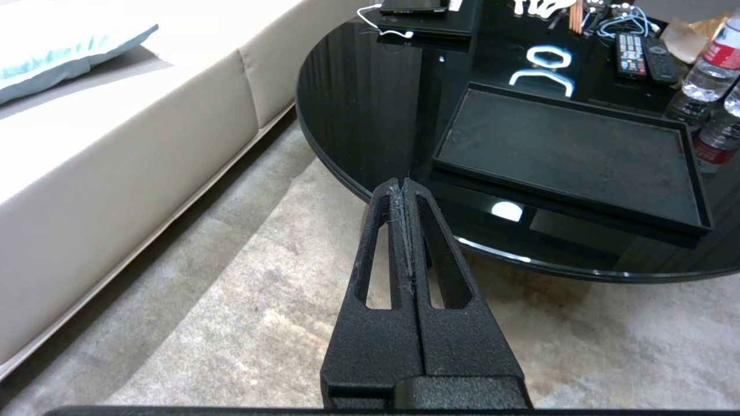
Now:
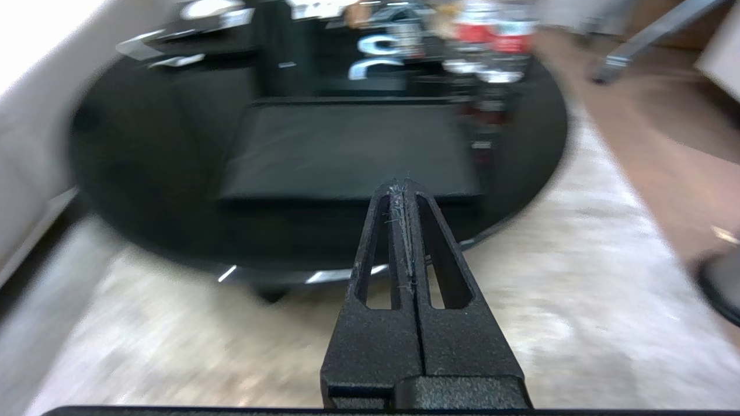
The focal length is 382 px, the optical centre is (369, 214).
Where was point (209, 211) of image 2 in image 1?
[420, 170]
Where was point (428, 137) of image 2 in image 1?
[649, 157]
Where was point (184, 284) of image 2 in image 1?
[339, 232]
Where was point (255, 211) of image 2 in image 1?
[462, 181]
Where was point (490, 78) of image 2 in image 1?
[734, 111]
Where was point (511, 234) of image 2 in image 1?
[682, 289]
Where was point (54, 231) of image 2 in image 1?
[247, 158]
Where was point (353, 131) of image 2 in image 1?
[564, 132]
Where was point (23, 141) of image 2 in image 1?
[255, 79]
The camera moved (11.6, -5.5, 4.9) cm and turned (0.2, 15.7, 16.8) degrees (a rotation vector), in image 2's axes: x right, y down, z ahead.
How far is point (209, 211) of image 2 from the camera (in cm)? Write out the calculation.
In image 1: (420, 170)
Lens distortion: small
Corrected for the turn = (420, 170) rotated by (-0.2, -15.7, -16.8) degrees = (301, 174)
Disparity in x = 301 - 209 = 92 px
Pixels from centre = 301 - 369 = -68 px
Depth = (focal length * move right - pixels from centre * move ahead) / disparity = (382 * 11.6 - (-68) * 4.9) / 92 = (4431.2 - (-333.2)) / 92 = 4764.4 / 92 = 51.8 cm
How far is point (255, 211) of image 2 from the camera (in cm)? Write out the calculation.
In image 1: (462, 181)
Lens distortion: small
Corrected for the turn = (462, 181) rotated by (-0.2, -15.7, -16.8) degrees = (344, 173)
Disparity in x = 344 - 255 = 89 px
Pixels from centre = 344 - 369 = -25 px
Depth = (focal length * move right - pixels from centre * move ahead) / disparity = (382 * 11.6 - (-25) * 4.9) / 89 = (4431.2 - (-122.5)) / 89 = 4553.7 / 89 = 51.2 cm
